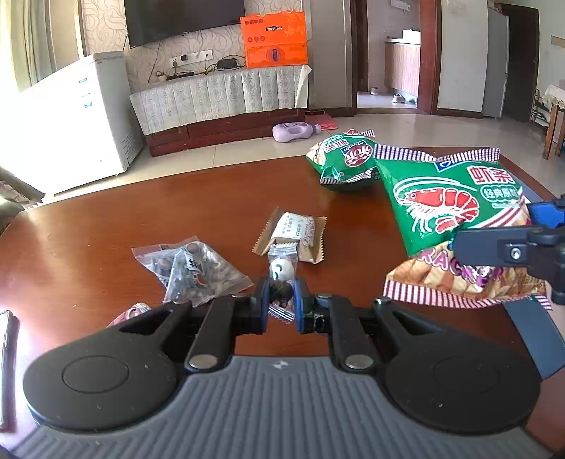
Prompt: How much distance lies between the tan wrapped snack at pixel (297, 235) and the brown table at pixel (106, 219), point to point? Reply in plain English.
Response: In the real scene, the tan wrapped snack at pixel (297, 235) and the brown table at pixel (106, 219) are separated by 0.30m, point to point.

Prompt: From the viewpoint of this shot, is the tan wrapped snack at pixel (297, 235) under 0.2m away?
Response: No.

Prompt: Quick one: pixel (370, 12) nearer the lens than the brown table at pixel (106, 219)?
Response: No.

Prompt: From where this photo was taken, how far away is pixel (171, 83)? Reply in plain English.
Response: Pixel (171, 83) has a depth from the camera of 1.51m.

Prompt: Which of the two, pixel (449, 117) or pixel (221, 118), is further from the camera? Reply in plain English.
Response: Seen from the camera, of pixel (449, 117) and pixel (221, 118) the further one is pixel (449, 117).

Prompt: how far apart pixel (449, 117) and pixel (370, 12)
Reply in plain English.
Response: In the real scene, pixel (449, 117) and pixel (370, 12) are separated by 1.75m, point to point.

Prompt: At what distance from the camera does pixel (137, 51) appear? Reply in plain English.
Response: Measured from the camera, pixel (137, 51) is 1.52m away.

